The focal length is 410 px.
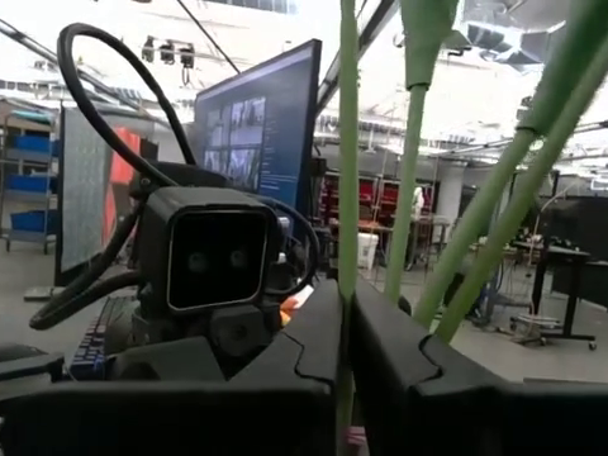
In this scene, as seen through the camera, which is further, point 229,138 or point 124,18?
point 124,18

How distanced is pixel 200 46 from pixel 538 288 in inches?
187.29

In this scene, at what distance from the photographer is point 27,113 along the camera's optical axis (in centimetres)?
481.3

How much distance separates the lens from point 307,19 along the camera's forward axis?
3.767 metres

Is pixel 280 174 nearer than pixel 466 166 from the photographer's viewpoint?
Yes

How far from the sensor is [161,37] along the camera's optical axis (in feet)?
15.738

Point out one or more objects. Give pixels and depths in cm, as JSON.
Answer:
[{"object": "single flower stem", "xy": [346, 274], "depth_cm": 10.6}]

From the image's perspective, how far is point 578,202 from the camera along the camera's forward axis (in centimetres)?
443.4

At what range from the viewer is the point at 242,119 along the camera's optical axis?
93.0 cm

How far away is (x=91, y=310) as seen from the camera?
3.156 feet

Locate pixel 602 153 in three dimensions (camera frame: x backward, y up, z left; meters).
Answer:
(-4.831, 0.886, -3.567)

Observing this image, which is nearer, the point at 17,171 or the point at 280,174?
the point at 280,174

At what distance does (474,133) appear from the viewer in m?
5.104

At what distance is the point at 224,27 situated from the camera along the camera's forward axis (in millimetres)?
4441

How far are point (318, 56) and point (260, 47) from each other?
13.916ft

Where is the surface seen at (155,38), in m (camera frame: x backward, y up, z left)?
(-4.826, 2.244, 1.764)

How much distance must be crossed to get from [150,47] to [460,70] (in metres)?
3.674

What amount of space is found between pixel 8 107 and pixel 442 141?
526.3cm
